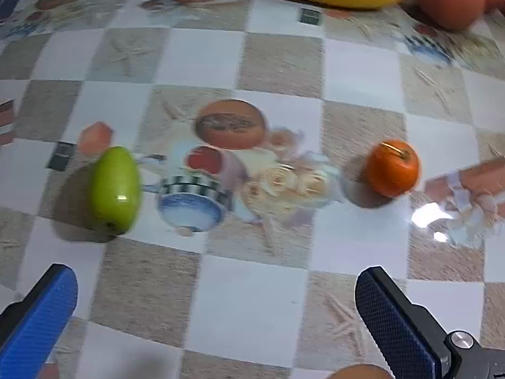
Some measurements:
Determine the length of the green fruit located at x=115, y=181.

approx. 5.7 centimeters

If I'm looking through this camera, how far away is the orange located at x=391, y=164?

approx. 18.2 centimeters

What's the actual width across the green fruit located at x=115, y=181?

approx. 3.3 centimeters

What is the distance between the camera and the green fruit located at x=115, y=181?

approx. 20.0 centimeters

